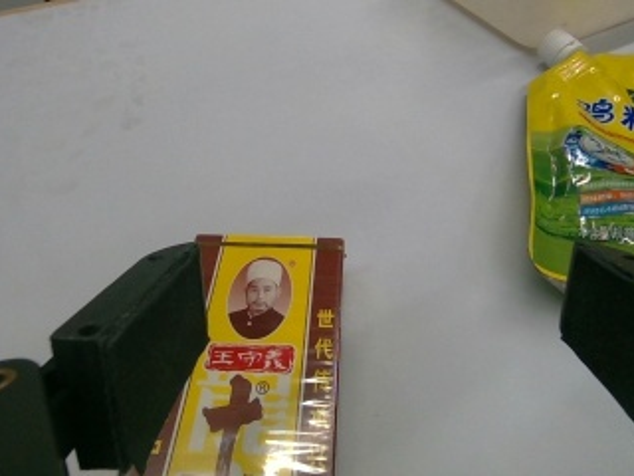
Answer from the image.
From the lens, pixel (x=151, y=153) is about 9.5 inches away.
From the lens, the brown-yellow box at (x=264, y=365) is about 5.5 inches away.
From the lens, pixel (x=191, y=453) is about 4.9 inches away.
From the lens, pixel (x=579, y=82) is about 9.6 inches away.
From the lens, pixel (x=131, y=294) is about 3.0 inches away.
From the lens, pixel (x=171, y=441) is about 5.0 inches away.
